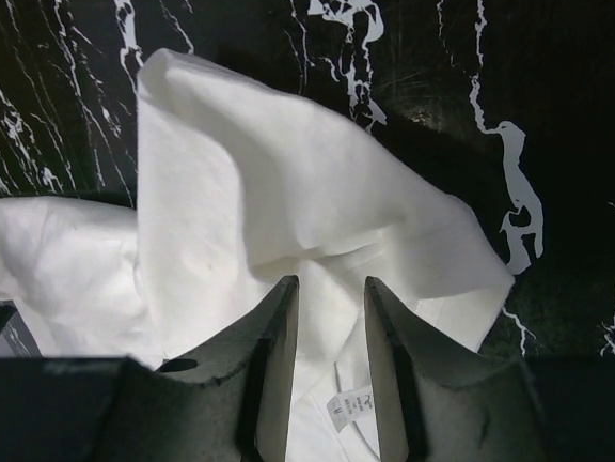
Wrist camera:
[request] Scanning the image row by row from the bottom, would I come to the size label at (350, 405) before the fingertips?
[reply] yes
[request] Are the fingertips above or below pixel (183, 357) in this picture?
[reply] above
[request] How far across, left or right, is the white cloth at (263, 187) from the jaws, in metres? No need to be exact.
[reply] left by 0.03 metres
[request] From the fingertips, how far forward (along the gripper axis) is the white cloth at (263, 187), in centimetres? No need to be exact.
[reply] about 5 centimetres
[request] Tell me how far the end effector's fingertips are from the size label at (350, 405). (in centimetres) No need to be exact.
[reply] about 8 centimetres
